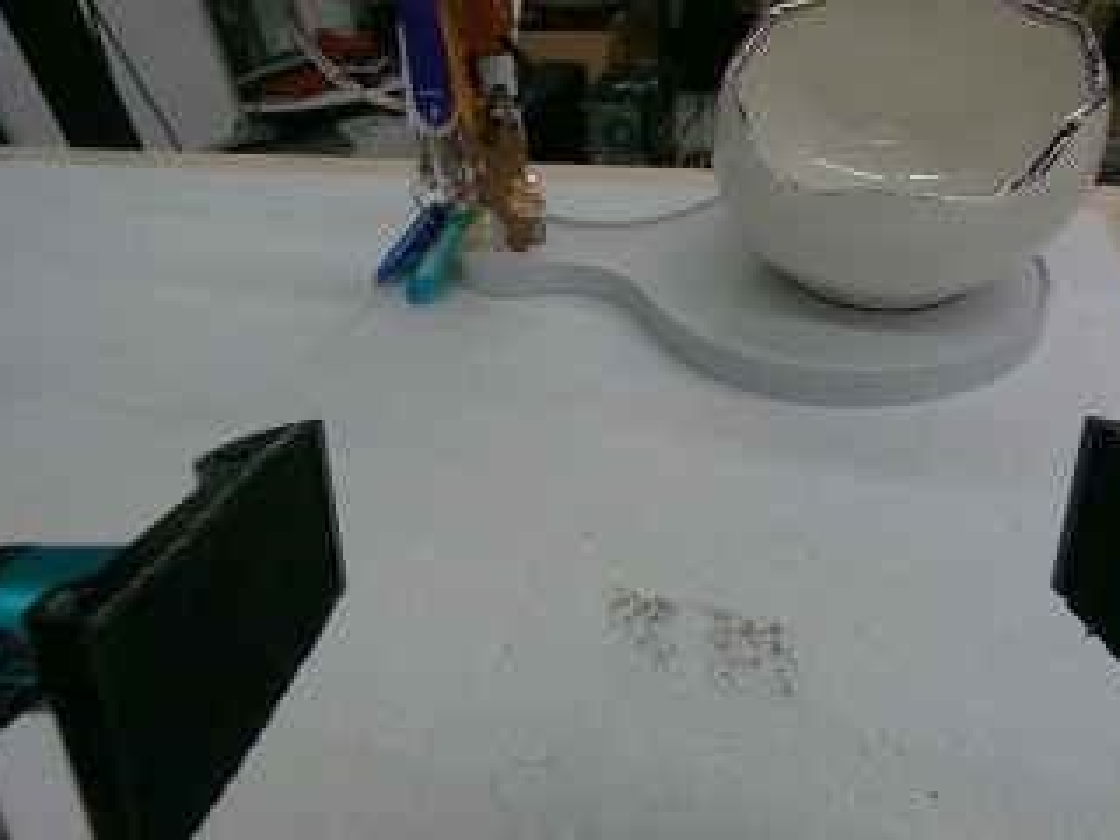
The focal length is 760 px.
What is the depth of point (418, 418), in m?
0.278
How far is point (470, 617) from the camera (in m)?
0.206
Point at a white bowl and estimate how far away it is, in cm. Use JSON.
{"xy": [918, 110], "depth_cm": 31.0}
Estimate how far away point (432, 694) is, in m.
0.189
